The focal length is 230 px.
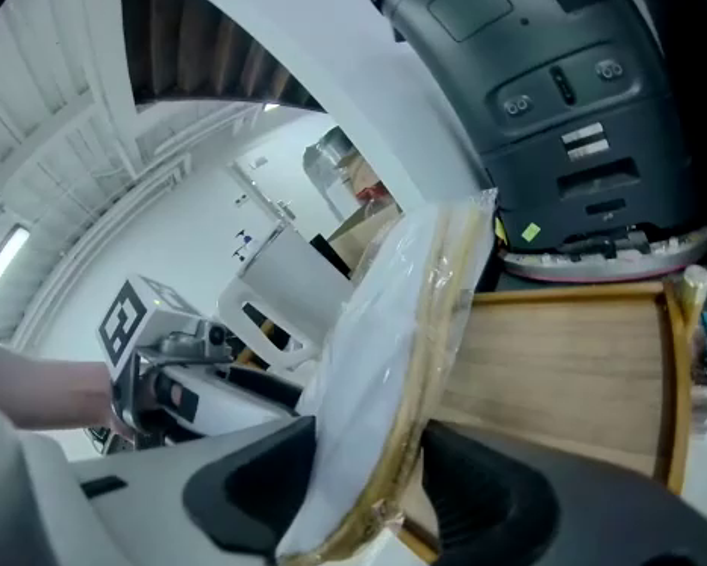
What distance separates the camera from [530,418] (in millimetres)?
142

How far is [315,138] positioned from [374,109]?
144.21 inches

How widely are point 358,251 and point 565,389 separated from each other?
82.0 cm

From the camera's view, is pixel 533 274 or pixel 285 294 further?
pixel 533 274

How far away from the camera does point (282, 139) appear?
3.307 m

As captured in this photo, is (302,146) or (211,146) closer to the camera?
(211,146)

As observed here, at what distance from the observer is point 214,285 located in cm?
263.1

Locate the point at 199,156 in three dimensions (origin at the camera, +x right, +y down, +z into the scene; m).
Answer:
(-2.111, -1.769, 2.697)

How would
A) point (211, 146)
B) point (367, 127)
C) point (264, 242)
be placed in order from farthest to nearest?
point (211, 146)
point (367, 127)
point (264, 242)

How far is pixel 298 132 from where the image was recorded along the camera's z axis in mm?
3443

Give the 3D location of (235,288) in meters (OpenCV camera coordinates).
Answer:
(-0.171, 0.005, 0.317)

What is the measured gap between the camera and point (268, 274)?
1.064 ft

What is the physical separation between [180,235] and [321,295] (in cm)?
306.6

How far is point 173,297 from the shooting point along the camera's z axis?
200 millimetres

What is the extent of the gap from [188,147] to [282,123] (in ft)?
5.216

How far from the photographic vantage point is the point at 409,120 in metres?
0.622

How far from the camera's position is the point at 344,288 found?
0.388 meters

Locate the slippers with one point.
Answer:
[391,350]
